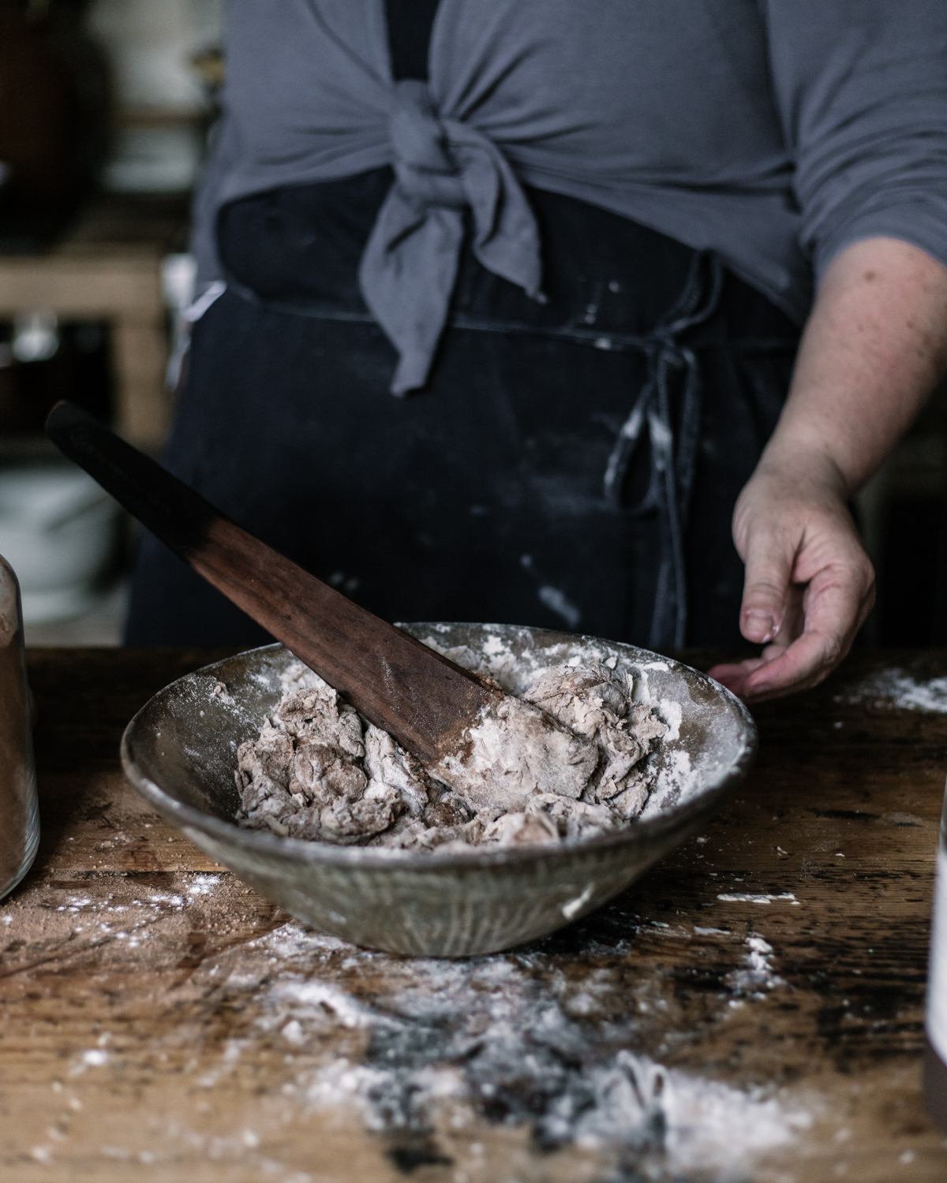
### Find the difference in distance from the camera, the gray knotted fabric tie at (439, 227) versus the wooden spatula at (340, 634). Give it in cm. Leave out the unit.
27

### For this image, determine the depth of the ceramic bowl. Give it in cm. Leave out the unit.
65

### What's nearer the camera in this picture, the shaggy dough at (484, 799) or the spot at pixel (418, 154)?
shaggy dough at (484, 799)

